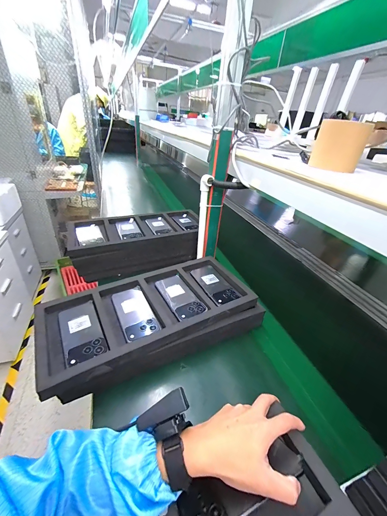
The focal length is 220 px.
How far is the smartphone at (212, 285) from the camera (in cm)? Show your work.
Edges: (196, 268), (230, 301)
Physical size parallel to the image plane ~ 12.8 cm
Size in the image = sqrt((230 - 196)**2 + (301 - 268)**2) = 47 px
Depth = focal length * physical size / size in the image = 220 * 12.8 / 47 = 59.9 cm
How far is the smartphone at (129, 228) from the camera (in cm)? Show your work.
Edges: (118, 233), (138, 227)
Physical size parallel to the image plane ~ 7.4 cm
Size in the image = sqrt((138 - 118)**2 + (233 - 227)**2) = 21 px
Depth = focal length * physical size / size in the image = 220 * 7.4 / 21 = 77.5 cm
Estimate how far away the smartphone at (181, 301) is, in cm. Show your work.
Edges: (166, 278), (195, 316)
Physical size parallel to the image plane ~ 11.6 cm
Size in the image = sqrt((195 - 166)**2 + (316 - 278)**2) = 48 px
Depth = focal length * physical size / size in the image = 220 * 11.6 / 48 = 53.2 cm
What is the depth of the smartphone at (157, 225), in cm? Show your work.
Edges: (145, 220), (173, 230)
Physical size parallel to the image plane ~ 10.7 cm
Size in the image = sqrt((173 - 145)**2 + (230 - 220)**2) = 30 px
Depth = focal length * physical size / size in the image = 220 * 10.7 / 30 = 78.5 cm
